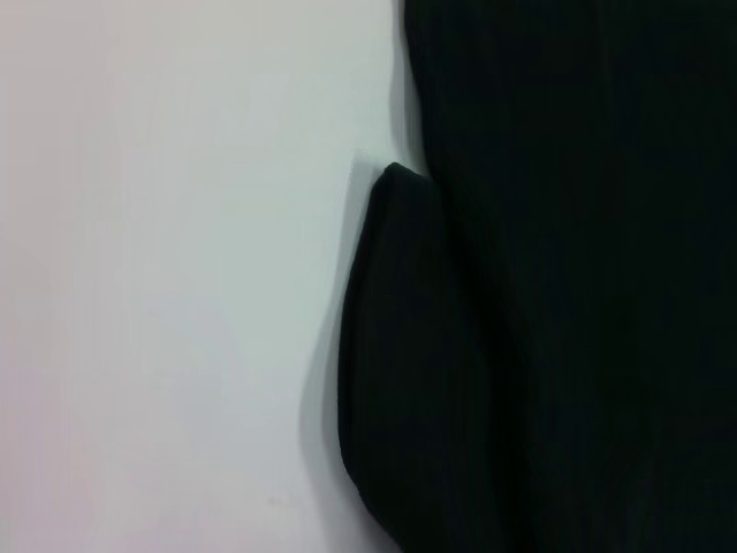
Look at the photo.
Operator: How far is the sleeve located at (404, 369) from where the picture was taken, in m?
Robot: Along the camera's viewing axis, the sleeve located at (404, 369) is 0.218 m out.
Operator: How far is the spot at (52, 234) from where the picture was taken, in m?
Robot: Along the camera's viewing axis, the spot at (52, 234) is 0.177 m out.
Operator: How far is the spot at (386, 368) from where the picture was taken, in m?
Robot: Along the camera's viewing axis, the spot at (386, 368) is 0.214 m out.
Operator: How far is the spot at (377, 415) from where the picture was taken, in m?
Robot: Along the camera's viewing axis, the spot at (377, 415) is 0.206 m out.
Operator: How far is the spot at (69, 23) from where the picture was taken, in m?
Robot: Along the camera's viewing axis, the spot at (69, 23) is 0.197 m out.
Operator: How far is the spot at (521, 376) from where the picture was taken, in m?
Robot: Along the camera's viewing axis, the spot at (521, 376) is 0.236 m out.
